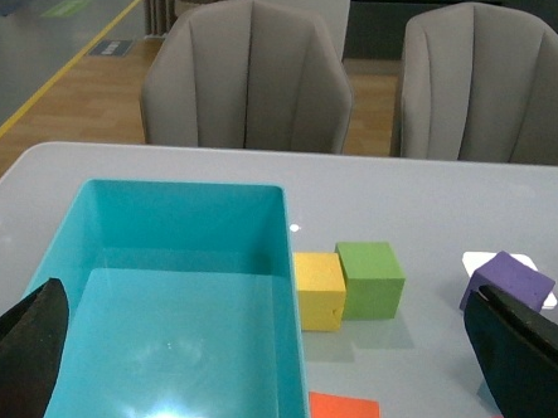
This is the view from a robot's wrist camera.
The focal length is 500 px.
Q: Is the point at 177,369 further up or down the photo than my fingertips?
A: In the photo, the point at 177,369 appears further down.
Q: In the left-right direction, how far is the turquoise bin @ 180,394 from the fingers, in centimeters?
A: I'd say 4.3 centimeters to the left.
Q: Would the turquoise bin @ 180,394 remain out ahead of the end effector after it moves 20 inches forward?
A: No
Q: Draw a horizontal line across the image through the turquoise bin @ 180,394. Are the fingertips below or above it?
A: The fingertips appear above the turquoise bin @ 180,394 in the image.
